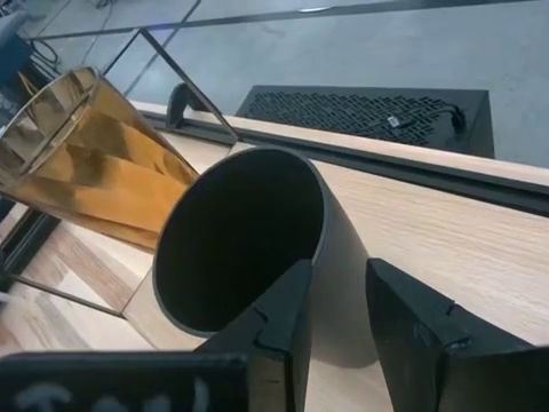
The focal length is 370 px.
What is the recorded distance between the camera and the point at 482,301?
0.709 feet

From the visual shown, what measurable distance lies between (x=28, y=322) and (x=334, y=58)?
1.711 meters

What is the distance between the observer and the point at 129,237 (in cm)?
28.2

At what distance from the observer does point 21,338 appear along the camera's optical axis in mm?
478

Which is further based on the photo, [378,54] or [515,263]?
[378,54]

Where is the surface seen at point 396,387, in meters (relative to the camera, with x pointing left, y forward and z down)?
(-0.027, 0.080, 0.040)

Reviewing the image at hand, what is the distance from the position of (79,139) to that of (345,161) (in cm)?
21.8

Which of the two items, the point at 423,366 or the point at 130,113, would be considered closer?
the point at 423,366

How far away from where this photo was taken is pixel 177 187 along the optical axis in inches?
10.78

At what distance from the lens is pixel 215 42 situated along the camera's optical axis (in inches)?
102.64

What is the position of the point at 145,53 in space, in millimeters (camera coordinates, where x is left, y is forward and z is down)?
(1003, 2992, -1198)

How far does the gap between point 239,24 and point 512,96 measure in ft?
6.320

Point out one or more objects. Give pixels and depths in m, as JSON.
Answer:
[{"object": "black cup", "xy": [245, 252], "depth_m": 0.189}]

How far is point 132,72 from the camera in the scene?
2942 millimetres

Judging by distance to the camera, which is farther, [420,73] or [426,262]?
[420,73]

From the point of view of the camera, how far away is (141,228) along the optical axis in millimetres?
274

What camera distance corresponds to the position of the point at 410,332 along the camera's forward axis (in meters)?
0.070
